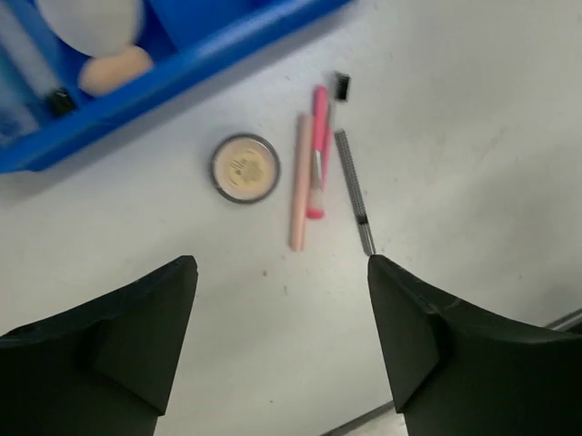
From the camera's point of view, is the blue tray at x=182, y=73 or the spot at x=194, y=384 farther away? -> spot at x=194, y=384
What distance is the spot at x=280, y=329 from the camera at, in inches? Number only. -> 14.7
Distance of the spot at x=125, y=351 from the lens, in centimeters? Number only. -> 8.8
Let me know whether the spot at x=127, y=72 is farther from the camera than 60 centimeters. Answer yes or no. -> No.
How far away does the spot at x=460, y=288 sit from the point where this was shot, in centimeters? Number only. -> 39.0
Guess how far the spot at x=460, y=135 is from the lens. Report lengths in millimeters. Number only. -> 352
